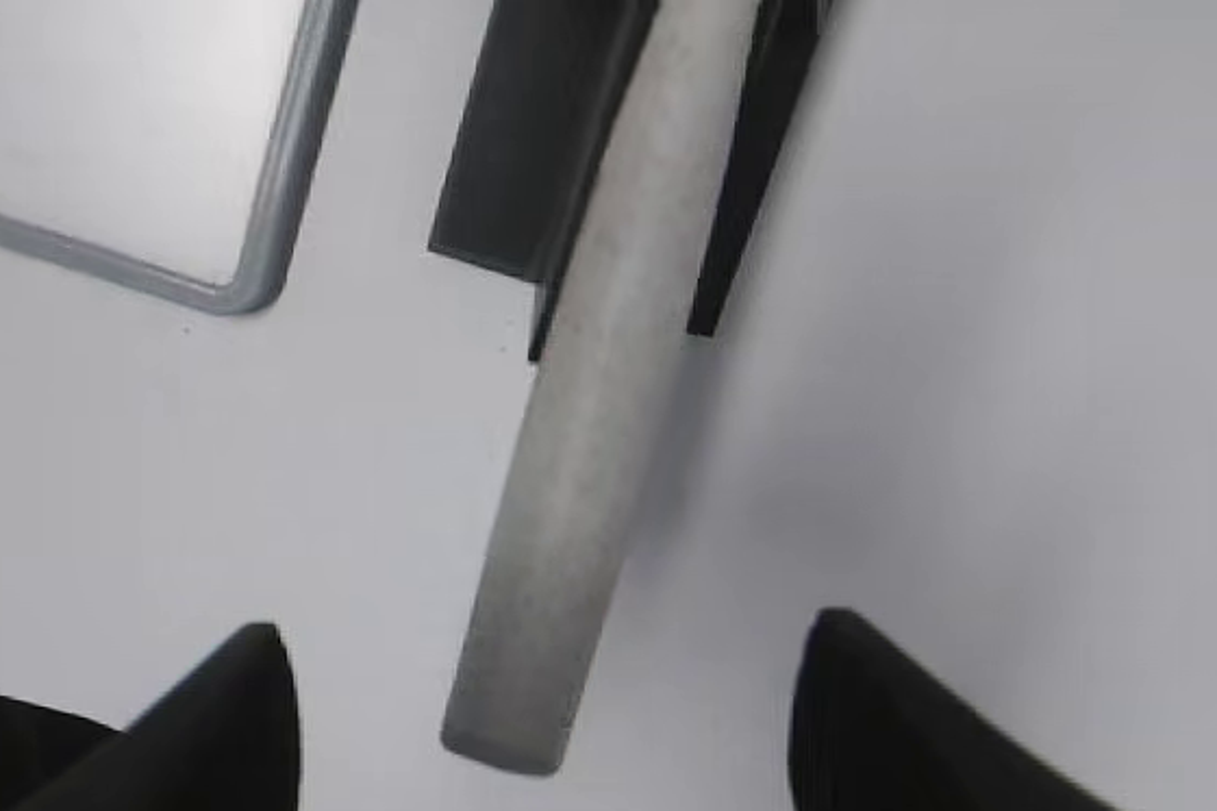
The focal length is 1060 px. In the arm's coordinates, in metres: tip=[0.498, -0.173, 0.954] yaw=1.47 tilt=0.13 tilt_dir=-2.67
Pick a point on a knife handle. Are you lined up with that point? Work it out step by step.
Knife handle: at (592, 416)
Spot straight below the gripper: (561, 611)
Gap right in the image ≈ 0.003 m
Gap up in the image ≈ 0.026 m
Image right, in the arm's axes = (cos(yaw), sin(yaw)) = (cos(1.47), sin(1.47)) = (0.101, 0.995)
Image up, in the arm's axes = (-sin(yaw), cos(yaw)) = (-0.995, 0.101)
Move = gap right × image right + gap up × image up = 0.003 × (0.101, 0.995) + 0.026 × (-0.995, 0.101) = (-0.026, 0.006) m
New position = tip + move = (0.498, -0.173) + (-0.026, 0.006) = (0.472, -0.167) m
Distance to move = √((-0.026)² + 0.006²) = 0.027 m
Lined up (within 0.02 m)? 0.027 ≥ 0.02, so no
